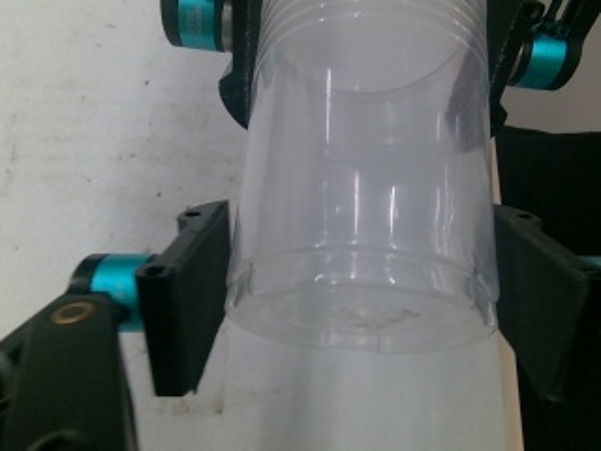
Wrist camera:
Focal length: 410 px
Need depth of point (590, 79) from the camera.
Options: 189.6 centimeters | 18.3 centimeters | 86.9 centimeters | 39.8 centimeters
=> 86.9 centimeters
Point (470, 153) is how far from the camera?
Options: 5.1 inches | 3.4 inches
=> 3.4 inches
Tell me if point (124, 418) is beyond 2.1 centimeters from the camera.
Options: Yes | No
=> Yes
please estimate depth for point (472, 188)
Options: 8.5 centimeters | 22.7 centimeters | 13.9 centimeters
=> 8.5 centimeters
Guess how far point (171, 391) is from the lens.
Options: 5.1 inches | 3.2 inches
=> 3.2 inches
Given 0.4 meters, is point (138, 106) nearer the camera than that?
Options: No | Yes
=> Yes
